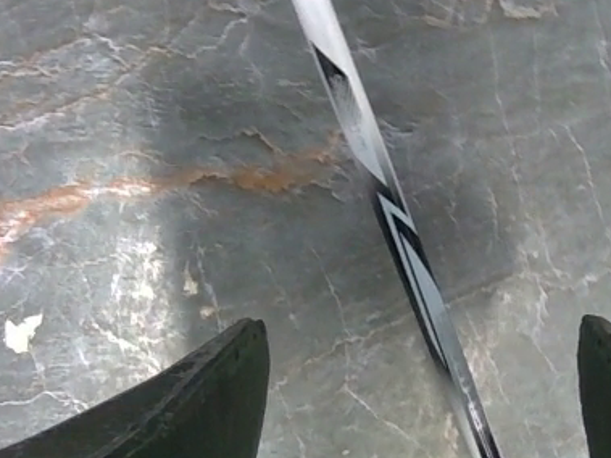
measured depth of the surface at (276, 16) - 15.3 cm
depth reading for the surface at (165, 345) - 17.0 cm
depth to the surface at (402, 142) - 16.0 cm
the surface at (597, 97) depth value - 15.7 cm
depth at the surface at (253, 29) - 15.3 cm
